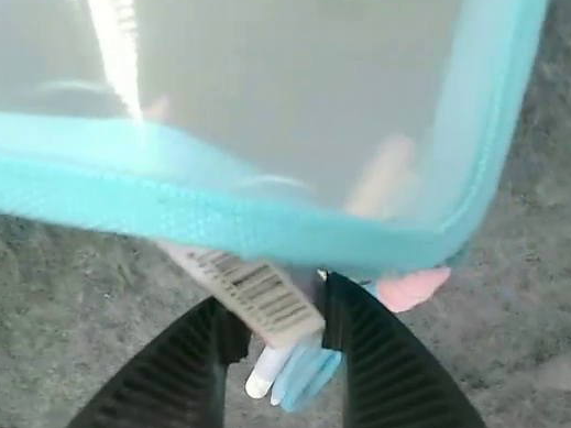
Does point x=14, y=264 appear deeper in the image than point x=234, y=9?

yep

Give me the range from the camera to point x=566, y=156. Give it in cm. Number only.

19.1

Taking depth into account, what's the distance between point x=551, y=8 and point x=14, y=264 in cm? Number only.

24.4

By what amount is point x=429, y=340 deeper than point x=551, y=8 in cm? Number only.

5.7

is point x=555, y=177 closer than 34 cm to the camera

yep

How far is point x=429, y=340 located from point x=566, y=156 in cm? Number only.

10.1

